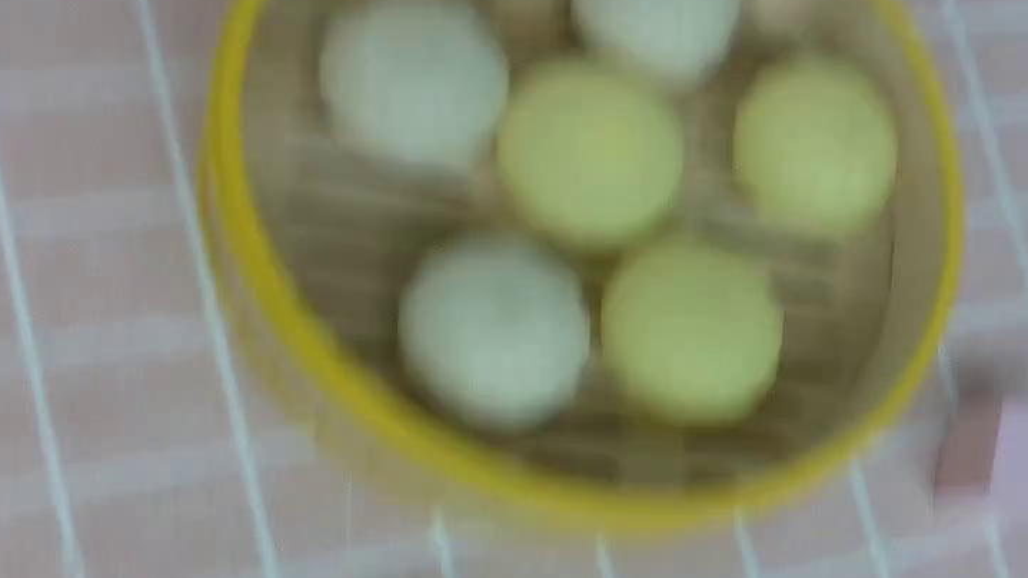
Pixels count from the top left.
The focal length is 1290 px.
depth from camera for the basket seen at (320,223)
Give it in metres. That's 0.342 metres.
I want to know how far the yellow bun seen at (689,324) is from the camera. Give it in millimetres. Looks like 340 millimetres.
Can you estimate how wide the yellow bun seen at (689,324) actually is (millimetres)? 50 millimetres or so.
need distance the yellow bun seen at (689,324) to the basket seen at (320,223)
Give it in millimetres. Looks like 101 millimetres.
